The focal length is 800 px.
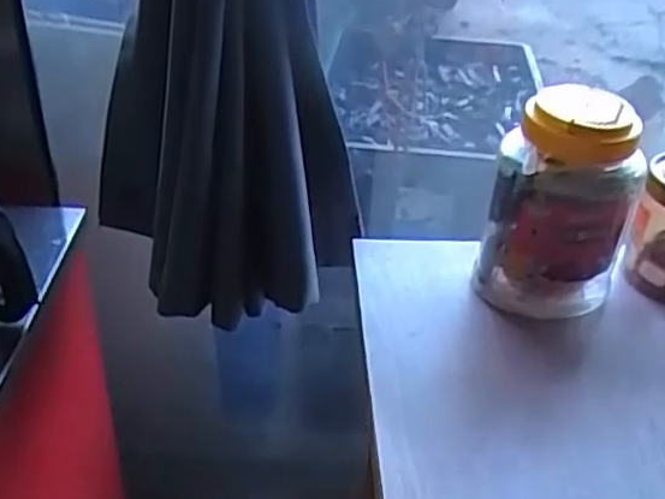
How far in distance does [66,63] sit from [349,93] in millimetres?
579

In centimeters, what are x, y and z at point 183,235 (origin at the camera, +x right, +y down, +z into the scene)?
(-14.0, -1.3, 77.0)

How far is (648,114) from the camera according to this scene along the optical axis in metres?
1.371

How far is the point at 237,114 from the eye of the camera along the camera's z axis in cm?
63.7

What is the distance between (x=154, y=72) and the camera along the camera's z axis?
2.202 ft

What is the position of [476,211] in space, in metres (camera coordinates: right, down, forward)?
(0.228, -0.060, 1.252)

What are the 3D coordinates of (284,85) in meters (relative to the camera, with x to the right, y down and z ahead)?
(-0.033, -0.116, 0.580)

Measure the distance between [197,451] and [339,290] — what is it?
67.9cm

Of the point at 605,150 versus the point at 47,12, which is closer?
the point at 605,150

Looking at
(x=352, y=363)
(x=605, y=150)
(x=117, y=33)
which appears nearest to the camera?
(x=605, y=150)

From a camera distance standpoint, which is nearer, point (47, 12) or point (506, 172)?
point (506, 172)

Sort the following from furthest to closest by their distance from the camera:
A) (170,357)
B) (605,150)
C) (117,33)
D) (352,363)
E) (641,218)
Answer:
(170,357) → (352,363) → (117,33) → (641,218) → (605,150)

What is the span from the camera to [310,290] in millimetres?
741

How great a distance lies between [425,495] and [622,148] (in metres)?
0.287

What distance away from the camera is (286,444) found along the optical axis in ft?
4.701

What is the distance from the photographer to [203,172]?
70.7 centimetres

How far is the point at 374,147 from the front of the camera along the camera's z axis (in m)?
1.241

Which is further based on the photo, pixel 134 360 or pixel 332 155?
pixel 134 360

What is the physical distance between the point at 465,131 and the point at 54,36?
733 mm

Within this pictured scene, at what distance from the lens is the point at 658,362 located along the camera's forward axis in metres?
0.630

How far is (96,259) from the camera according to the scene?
125.4 cm

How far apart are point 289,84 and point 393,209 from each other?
0.730m

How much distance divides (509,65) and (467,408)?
135.7 cm
